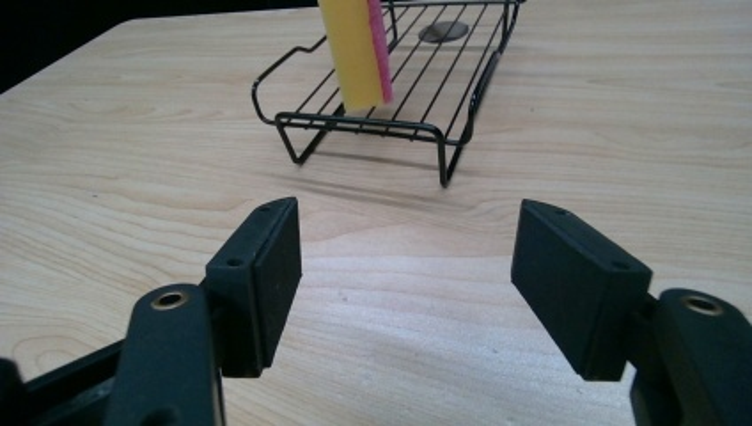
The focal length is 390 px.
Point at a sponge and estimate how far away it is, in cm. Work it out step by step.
Pixel: (353, 22)
Opposite edges: (333, 56), (385, 48)
Size in the image = √((385 − 333)² + (56 − 48)²) = 53 px
Actual size ≈ 3.0 cm
Distance from the camera = focal length × actual size / size in the image = 390 × 3.0 / 53 = 22.1 cm
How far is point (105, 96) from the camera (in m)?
0.430
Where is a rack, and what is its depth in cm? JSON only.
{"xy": [447, 36], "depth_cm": 37.1}
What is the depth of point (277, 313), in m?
0.080
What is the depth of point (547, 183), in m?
0.220
